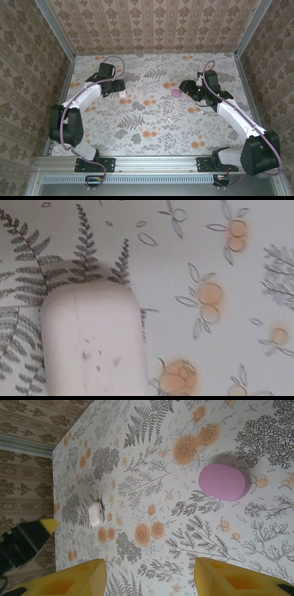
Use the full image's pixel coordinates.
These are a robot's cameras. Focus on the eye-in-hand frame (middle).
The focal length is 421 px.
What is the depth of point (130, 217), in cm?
20.5
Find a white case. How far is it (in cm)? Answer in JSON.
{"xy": [94, 351], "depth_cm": 17.6}
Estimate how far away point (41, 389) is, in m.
0.192
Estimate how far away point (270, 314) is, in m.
0.213
